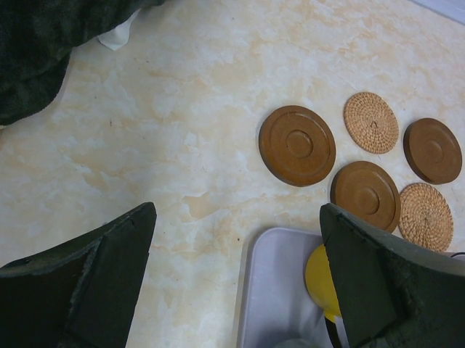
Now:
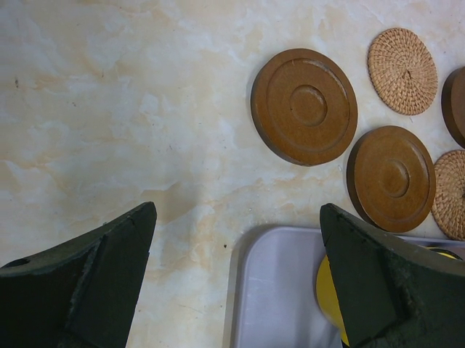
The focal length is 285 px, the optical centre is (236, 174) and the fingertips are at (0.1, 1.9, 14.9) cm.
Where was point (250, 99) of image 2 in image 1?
[258, 138]
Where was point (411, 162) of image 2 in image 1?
[380, 188]
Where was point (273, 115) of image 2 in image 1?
[274, 149]
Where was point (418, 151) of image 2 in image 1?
[385, 180]
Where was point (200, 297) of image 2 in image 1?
[219, 275]
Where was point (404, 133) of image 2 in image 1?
[373, 166]
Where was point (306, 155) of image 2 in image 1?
[297, 178]
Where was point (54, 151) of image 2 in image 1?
[129, 166]
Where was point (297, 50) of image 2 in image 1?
[291, 106]
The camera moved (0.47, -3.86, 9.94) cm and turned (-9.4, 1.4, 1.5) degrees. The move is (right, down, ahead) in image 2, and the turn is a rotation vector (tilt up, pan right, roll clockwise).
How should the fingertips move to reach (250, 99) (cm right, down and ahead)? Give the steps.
In image 1: (258, 138)
Lens distortion: small
With the camera's turn undone = (258, 138) rotated by (9.4, -1.4, -1.5) degrees = (250, 89)
Shift in y = 89 - 99 = -10 px
Pixels from centre = 89 - 174 = -85 px
Depth = (focal length * move down - pixels from centre * move ahead) / shift = (285 * (-3.86) - (-85) * 9.94) / (-10) = (-1100.1 - (-844.9)) / (-10) = -255.2 / (-10) = 25.5 cm
Right of the camera = (x - centre x) * depth / focal length = (250 - 236) * 25.5 / 285 = 1.3 cm
Down from the camera = (y - centre y) * depth / focal length = (99 - 174) * 25.5 / 285 = -6.7 cm
Offset = (right, down, depth) - fingertips = (1.3, -6.7, 25.5) - (0.1, 1.9, 14.9) = (1.2, -8.6, 10.6) cm
Between the fingers? no
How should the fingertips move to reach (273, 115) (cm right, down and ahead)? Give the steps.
In image 1: (274, 149)
Lens distortion: small
With the camera's turn undone = (274, 149) rotated by (9.4, -1.4, -1.5) degrees = (267, 100)
Shift in y = 100 - 115 = -15 px
Pixels from centre = 100 - 174 = -74 px
Depth = (focal length * move down - pixels from centre * move ahead) / shift = (285 * (-3.86) - (-74) * 9.94) / (-15) = (-1100.1 - (-735.56)) / (-15) = -364.54 / (-15) = 24.3 cm
Right of the camera = (x - centre x) * depth / focal length = (273 - 236) * 24.3 / 285 = 3.2 cm
Down from the camera = (y - centre y) * depth / focal length = (115 - 174) * 24.3 / 285 = -5.0 cm
Offset = (right, down, depth) - fingertips = (3.2, -5.0, 24.3) - (0.1, 1.9, 14.9) = (3.1, -6.9, 9.4) cm
Between the fingers? no
